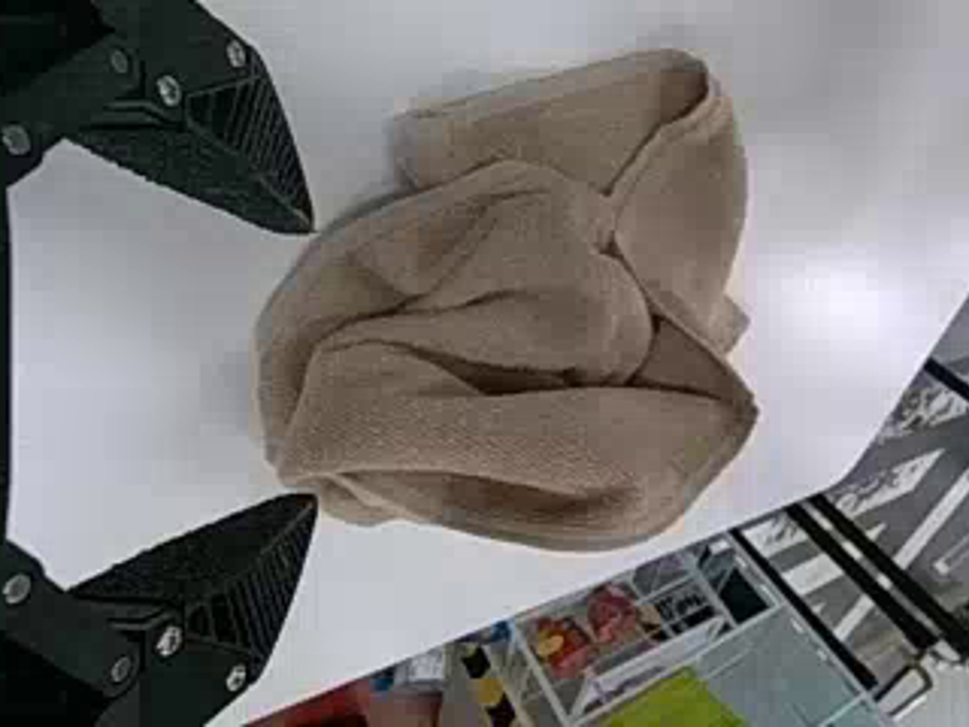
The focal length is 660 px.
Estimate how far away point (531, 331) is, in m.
0.283
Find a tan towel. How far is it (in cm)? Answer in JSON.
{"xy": [510, 401], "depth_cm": 24.6}
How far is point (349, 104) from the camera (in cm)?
24.6
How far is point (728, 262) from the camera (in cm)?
37.8
